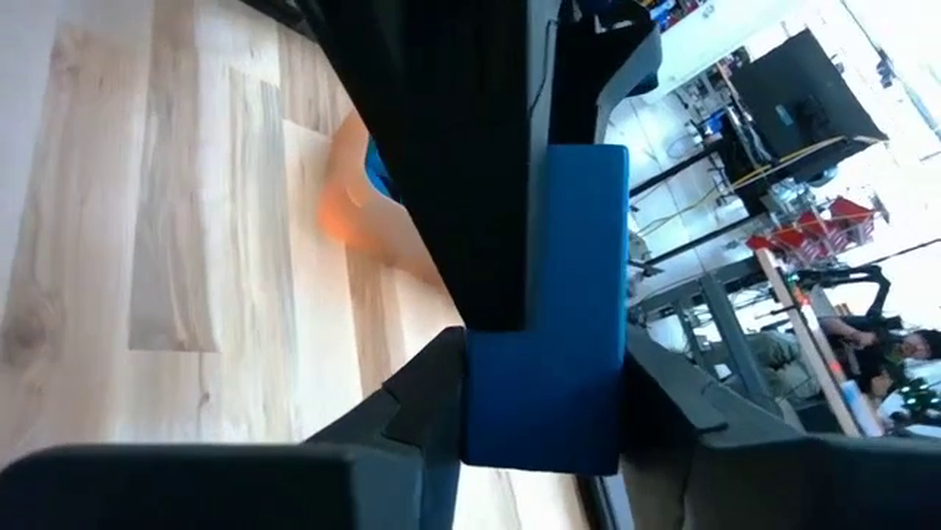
What distance is the blue block @ (x=544, y=383) from the camera at? In centimeters, please. No need to be exact. Tell me briefly.
Roughly 9 centimetres from the viewpoint.
